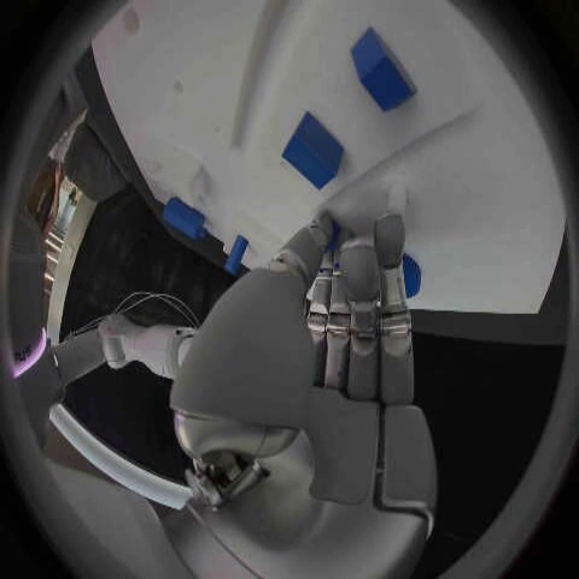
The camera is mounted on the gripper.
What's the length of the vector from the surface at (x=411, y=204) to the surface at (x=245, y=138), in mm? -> Just about 102 millimetres.
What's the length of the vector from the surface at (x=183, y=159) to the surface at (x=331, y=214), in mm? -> Just about 138 millimetres.
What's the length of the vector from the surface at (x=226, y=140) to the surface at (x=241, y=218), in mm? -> Just about 87 millimetres.
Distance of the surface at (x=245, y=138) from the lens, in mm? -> It's roughly 81 millimetres from the lens.
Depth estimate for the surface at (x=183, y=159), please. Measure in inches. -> 4.4 inches from the camera.
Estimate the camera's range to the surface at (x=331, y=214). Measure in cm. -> About 11.0 centimetres from the camera.
